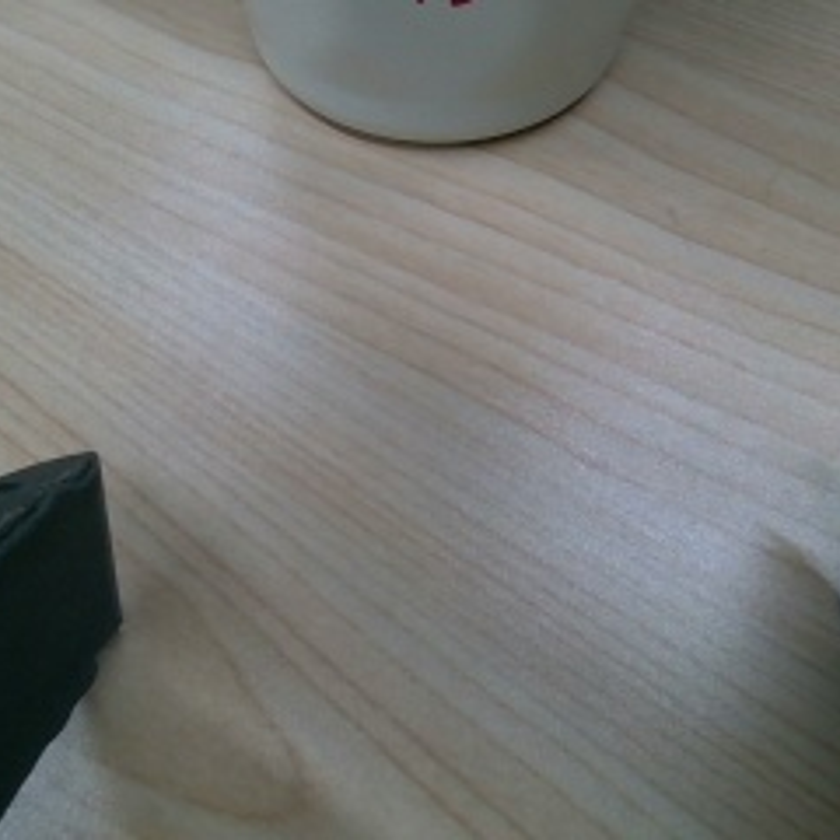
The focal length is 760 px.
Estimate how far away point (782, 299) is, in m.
0.12
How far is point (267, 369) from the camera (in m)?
0.11
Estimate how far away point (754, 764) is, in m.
0.09
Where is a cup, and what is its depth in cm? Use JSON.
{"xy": [425, 71], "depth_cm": 12.1}
